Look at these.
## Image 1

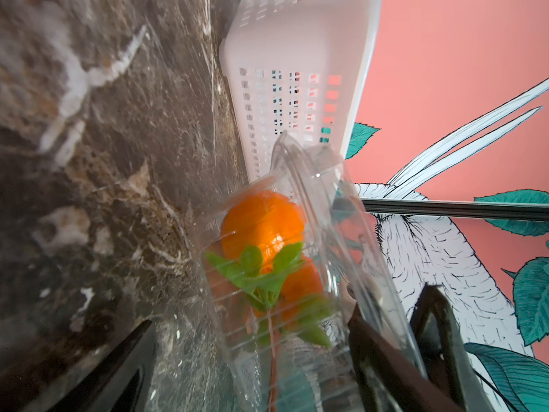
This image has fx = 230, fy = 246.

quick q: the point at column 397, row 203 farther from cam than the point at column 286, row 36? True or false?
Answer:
True.
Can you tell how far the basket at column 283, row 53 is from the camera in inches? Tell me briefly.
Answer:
Somewhere near 6.8 inches.
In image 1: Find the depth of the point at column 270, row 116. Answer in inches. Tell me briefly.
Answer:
8.5 inches from the camera.
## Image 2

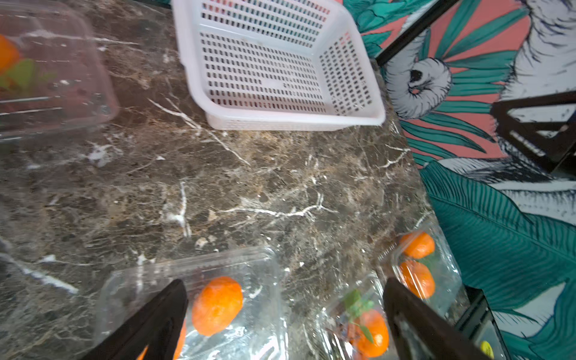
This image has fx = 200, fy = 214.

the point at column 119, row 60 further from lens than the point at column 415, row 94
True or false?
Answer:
False.
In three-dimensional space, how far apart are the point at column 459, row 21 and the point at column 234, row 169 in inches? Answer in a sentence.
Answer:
The distance is about 27.1 inches.
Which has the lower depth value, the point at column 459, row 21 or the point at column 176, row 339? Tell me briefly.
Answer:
the point at column 176, row 339
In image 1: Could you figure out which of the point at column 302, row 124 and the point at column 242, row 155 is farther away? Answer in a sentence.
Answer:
The point at column 242, row 155 lies farther out.
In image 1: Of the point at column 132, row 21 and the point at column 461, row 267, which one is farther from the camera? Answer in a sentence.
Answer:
The point at column 461, row 267 is farther.
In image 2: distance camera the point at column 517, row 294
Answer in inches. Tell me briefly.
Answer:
20.0 inches, roughly.
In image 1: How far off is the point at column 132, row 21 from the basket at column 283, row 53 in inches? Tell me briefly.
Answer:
Roughly 4.6 inches in a straight line.
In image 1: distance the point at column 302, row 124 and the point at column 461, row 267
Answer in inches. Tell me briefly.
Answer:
30.2 inches
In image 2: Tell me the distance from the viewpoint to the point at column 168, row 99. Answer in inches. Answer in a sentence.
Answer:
It's 11.9 inches away.
